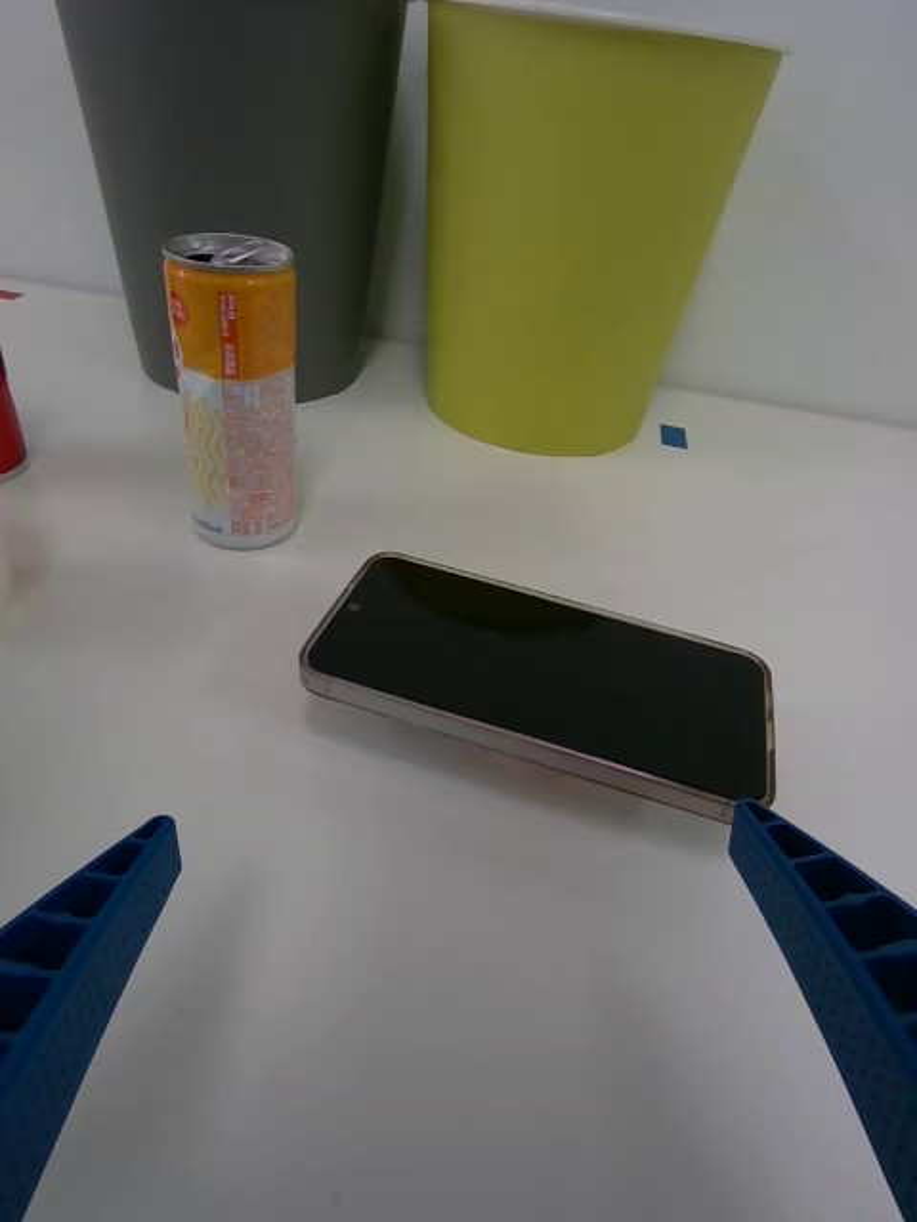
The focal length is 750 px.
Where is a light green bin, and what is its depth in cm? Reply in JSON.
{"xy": [574, 201], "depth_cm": 39.1}
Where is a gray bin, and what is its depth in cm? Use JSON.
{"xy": [297, 125], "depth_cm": 39.9}
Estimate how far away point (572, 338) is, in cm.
44.2
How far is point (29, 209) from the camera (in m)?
0.61
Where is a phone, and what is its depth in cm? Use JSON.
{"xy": [648, 711], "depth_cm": 25.6}
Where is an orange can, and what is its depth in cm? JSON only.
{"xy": [234, 316], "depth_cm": 29.5}
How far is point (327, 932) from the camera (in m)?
0.22
